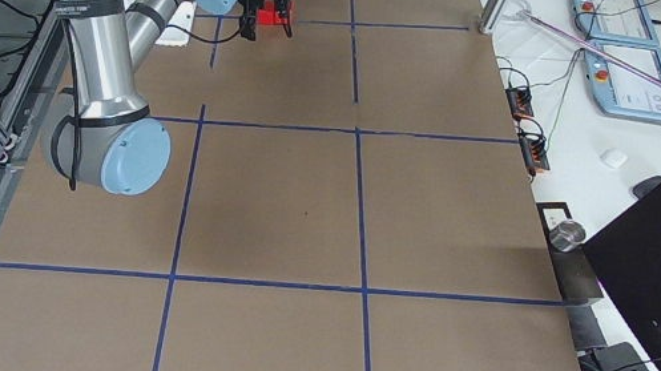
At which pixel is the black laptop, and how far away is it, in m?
(643, 262), 0.858 m
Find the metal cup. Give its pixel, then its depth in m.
(567, 234), 1.089 m
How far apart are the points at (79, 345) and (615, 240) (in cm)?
104.0
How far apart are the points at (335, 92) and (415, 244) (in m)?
0.451
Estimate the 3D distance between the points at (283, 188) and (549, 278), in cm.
59.0
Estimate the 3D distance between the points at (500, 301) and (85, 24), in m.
0.927
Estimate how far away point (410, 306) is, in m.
0.987
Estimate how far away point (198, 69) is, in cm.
135.5
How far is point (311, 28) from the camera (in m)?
1.457
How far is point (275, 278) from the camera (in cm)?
102.0
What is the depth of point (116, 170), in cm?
68.6
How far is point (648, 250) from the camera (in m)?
0.840
